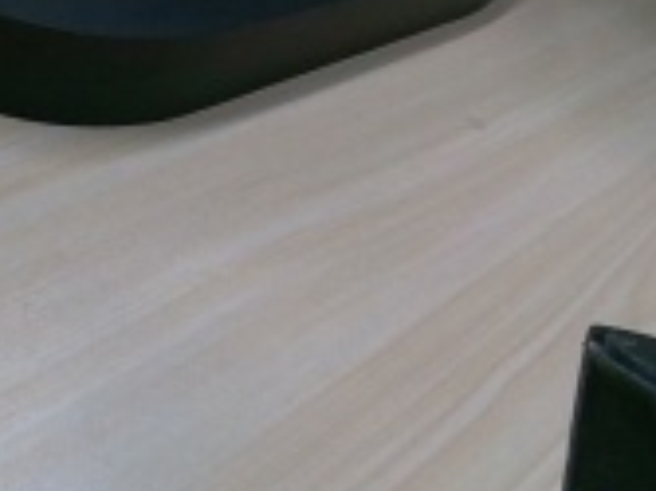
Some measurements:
In terms of distance from the camera, does the tray at (5, 49) exceed the spot at pixel (445, 84)?
A. No B. Yes
-> A
camera to the spot at pixel (524, 194) distance pls
A. 23.1 in B. 11.1 in
-> B
The spot at pixel (489, 261) is how far from the camera?
A. 4.6 in B. 10.0 in
-> B
is the spot at pixel (363, 296) nearer to camera compared to the spot at pixel (402, 473)
A. Yes B. No
-> B
Can you tell me which is farther away, the spot at pixel (599, 29) or the spot at pixel (108, 465)?
A. the spot at pixel (599, 29) B. the spot at pixel (108, 465)
-> A
